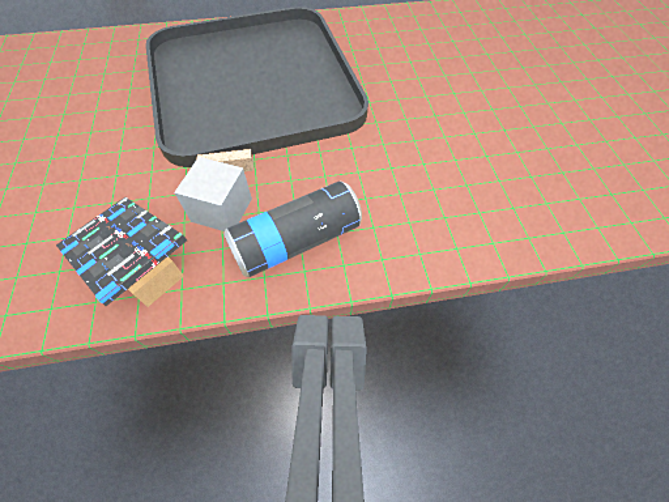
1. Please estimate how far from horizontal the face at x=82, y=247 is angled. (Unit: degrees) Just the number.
22
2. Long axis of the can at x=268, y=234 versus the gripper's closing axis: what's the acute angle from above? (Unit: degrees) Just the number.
30
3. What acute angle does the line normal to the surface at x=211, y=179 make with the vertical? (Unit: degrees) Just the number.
0
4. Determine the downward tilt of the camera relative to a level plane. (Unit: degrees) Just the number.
60
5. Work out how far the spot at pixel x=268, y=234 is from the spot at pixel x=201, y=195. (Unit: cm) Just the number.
8
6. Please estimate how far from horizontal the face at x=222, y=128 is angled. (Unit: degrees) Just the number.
0
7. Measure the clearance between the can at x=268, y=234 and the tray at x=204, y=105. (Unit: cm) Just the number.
10
